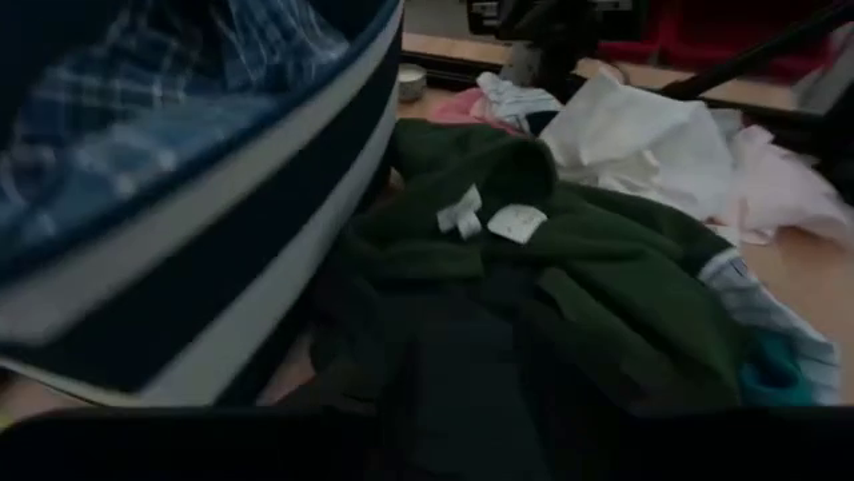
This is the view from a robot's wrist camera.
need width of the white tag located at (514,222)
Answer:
3.5 cm
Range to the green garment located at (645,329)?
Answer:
28.7 cm
